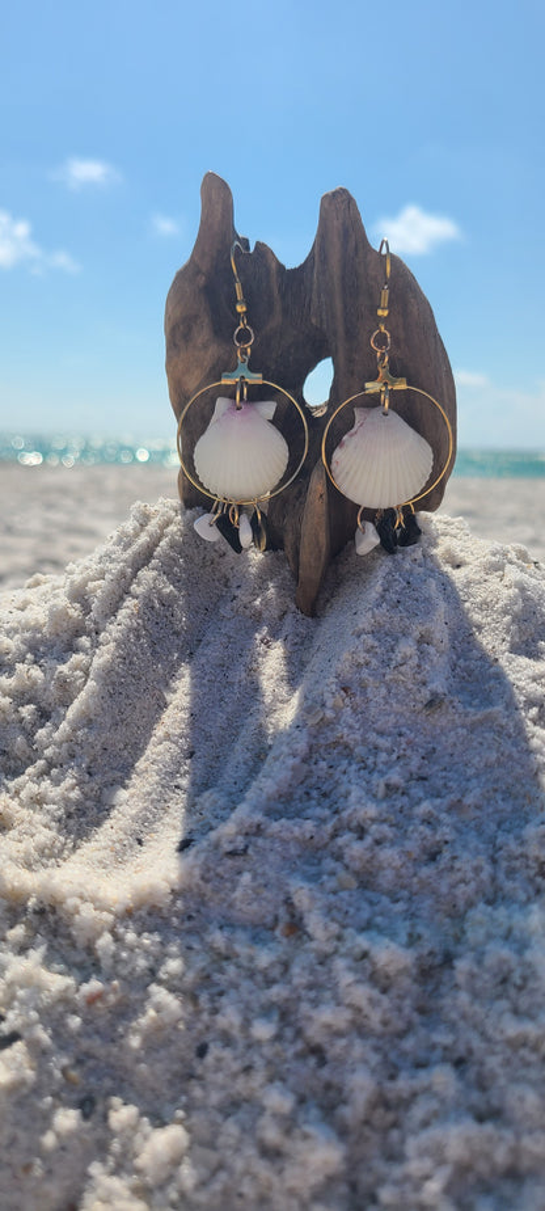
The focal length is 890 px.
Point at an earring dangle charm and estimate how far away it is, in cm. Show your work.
Location: (240, 447)
Edges: (237, 240), (237, 549)
Span in the image = 549 − 240 = 309 px
Physical span ≈ 7.1 cm
Depth = focal length × physical span ÷ span in the image = 890 × 7.1 ÷ 309 = 20.4 cm
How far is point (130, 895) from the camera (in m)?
0.15
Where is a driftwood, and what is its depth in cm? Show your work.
Location: (295, 350)
Edges: (212, 173), (311, 614)
Span in the image = √((311 − 212)² + (614 − 173)²) = 452 px
Physical span ≈ 10.6 cm
Depth = focal length × physical span ÷ span in the image = 890 × 10.6 ÷ 452 = 20.9 cm
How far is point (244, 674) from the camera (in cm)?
18.9
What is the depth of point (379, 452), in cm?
19.5
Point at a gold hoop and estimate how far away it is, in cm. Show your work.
Location: (377, 393)
Edges: (325, 435), (451, 451)
Span in the image = √((451 − 325)² + (451 − 435)²) = 127 px
Physical span ≈ 3.0 cm
Depth = focal length × physical span ÷ span in the image = 890 × 3.0 ÷ 127 = 21.0 cm
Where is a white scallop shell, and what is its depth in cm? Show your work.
Location: (381, 460)
Edges: (371, 408), (391, 507)
Span in the image = √((391 − 371)² + (507 − 408)²) = 101 px
Physical span ≈ 2.2 cm
Depth = focal length × physical span ÷ span in the image = 890 × 2.2 ÷ 101 = 19.4 cm
